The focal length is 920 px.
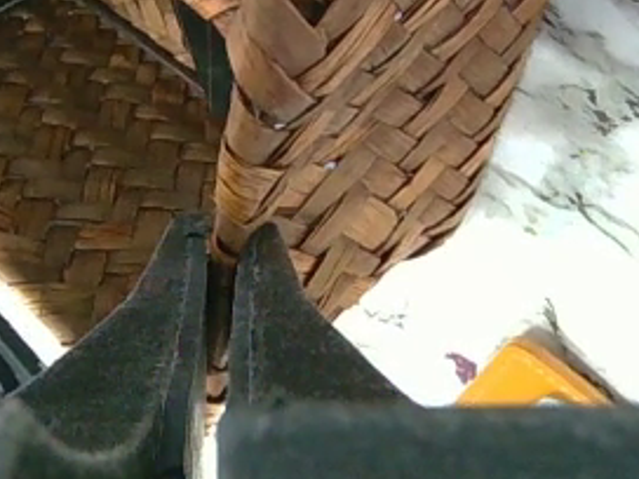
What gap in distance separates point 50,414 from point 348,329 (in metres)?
0.179

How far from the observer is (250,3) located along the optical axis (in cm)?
9.6

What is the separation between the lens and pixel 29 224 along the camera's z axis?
0.632 feet

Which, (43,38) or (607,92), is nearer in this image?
(607,92)

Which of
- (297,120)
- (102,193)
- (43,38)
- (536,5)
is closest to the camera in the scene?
(297,120)

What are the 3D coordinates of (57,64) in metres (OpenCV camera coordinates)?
(-0.064, -0.042, 0.218)

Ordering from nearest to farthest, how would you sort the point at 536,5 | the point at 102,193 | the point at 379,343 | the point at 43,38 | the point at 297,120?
the point at 297,120 → the point at 536,5 → the point at 102,193 → the point at 43,38 → the point at 379,343

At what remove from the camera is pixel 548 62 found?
0.168 m

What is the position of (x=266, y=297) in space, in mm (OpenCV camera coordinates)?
(-6, 6, 109)

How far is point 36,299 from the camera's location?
184 millimetres

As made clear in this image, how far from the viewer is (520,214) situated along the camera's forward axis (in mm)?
191

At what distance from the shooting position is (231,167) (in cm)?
11.2

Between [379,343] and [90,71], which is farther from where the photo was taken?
[379,343]

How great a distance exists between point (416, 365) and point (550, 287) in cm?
5.4

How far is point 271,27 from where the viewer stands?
0.097m

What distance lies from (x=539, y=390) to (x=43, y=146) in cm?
12.0

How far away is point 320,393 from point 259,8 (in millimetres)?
40

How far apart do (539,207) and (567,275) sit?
0.051 feet

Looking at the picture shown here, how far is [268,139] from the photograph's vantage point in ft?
0.359

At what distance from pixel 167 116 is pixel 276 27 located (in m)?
0.122

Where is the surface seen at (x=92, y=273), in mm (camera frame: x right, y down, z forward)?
(-46, 7, 188)

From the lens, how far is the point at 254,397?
0.265 ft

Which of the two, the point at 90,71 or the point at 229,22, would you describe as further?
the point at 90,71
